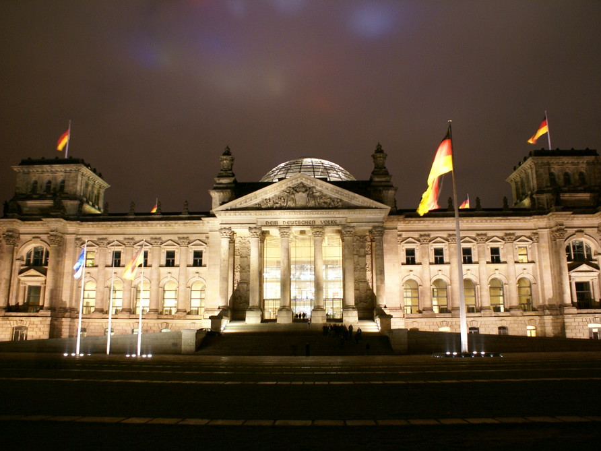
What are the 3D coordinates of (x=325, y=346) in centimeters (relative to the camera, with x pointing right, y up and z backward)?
(213, -1014, -4414)

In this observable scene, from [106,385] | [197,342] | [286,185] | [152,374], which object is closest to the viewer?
[106,385]

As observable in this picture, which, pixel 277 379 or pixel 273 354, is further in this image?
pixel 273 354

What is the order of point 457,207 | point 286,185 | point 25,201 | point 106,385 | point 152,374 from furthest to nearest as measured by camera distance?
point 25,201
point 286,185
point 457,207
point 152,374
point 106,385

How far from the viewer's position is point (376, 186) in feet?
209

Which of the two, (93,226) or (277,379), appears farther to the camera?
(93,226)

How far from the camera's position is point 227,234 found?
59305mm

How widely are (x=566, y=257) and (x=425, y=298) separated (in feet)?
58.2

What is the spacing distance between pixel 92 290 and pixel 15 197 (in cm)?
1699

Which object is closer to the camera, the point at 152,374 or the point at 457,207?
the point at 152,374

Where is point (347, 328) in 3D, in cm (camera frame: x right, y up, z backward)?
(464, -1021, -5197)

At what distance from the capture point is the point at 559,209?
64358 millimetres

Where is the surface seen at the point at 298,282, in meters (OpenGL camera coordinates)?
(-0.20, -6.99, -64.88)

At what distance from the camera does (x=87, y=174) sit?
240 feet

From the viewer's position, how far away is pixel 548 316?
63.5m

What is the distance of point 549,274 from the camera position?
212 ft

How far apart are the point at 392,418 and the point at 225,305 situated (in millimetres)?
48255

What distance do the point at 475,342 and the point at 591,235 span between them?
1290 inches

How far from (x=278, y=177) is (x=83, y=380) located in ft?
194

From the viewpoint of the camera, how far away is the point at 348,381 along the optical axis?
19177 mm

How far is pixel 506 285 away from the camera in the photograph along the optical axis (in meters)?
65.5

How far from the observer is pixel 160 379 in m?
20.5

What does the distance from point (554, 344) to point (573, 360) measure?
13356 millimetres
